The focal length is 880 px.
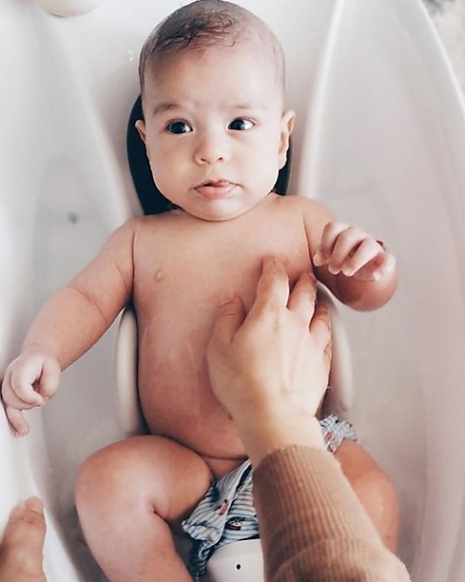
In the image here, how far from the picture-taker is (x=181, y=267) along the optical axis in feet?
3.04

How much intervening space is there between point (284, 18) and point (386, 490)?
567mm

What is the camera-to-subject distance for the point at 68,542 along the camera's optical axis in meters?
0.83

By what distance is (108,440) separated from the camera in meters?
0.94

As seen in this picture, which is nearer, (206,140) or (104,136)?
(206,140)

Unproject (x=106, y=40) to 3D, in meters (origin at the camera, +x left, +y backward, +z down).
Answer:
(0.14, -1.04, -0.29)

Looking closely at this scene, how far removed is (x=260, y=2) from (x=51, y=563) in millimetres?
671

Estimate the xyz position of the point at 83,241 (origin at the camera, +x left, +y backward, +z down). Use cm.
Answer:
(18, -105, -6)

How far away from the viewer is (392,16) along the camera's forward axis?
1025 millimetres

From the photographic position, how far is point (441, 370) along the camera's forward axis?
91 centimetres

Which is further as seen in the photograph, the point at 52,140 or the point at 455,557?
the point at 52,140

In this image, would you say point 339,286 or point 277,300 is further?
point 339,286

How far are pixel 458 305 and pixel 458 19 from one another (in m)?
0.67

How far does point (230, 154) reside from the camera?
0.89 meters

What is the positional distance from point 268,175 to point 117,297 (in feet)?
0.67

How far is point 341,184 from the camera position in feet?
3.48

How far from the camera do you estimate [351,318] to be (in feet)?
3.43

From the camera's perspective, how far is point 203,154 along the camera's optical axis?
0.88 meters

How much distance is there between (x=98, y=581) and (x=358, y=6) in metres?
0.71

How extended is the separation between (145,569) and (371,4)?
2.25ft

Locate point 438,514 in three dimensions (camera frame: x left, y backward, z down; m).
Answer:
(-0.20, -0.84, 0.22)
